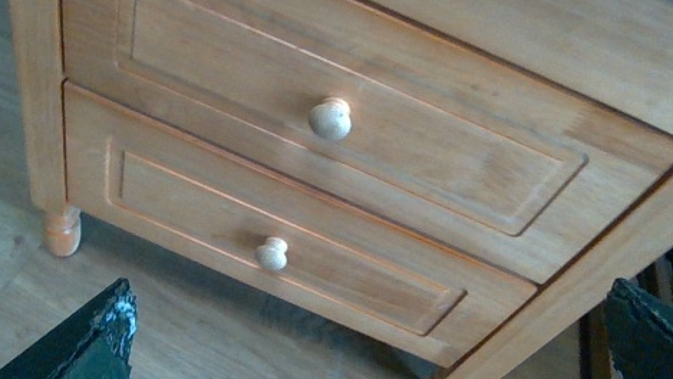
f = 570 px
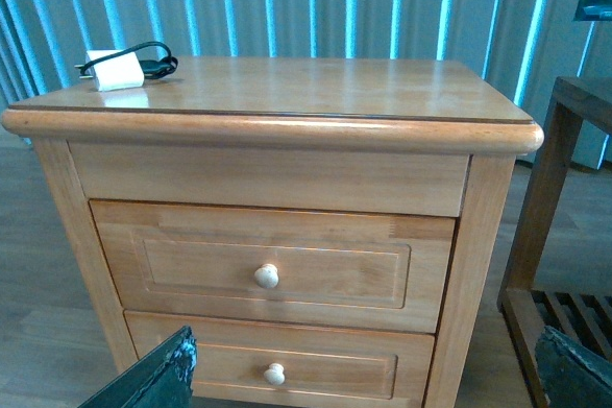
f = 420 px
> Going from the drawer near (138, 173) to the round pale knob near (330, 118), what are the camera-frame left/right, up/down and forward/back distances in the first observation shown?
right 148 millimetres / up 33 millimetres / back 116 millimetres
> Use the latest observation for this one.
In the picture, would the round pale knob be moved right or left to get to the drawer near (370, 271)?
right
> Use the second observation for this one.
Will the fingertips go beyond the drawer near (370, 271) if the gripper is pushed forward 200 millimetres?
no
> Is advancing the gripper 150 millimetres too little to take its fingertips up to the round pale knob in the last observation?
yes
